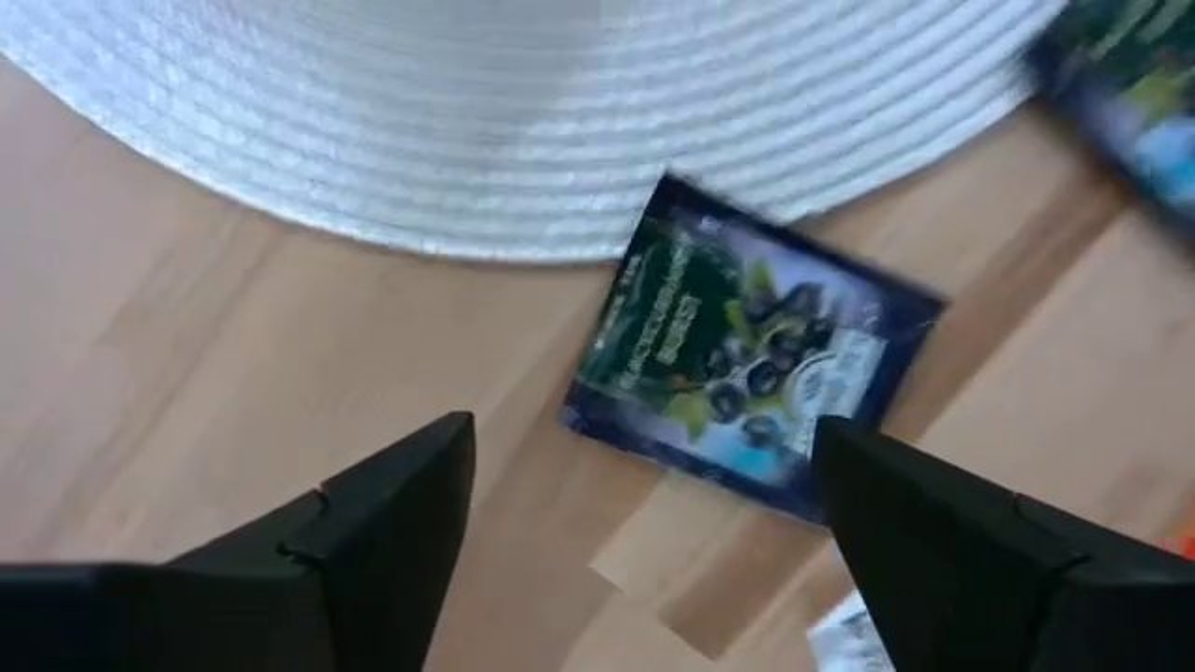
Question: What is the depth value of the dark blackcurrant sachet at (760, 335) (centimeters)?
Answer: Its depth is about 14.6 cm.

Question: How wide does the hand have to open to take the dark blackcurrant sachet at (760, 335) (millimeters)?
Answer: It measures about 73 mm.

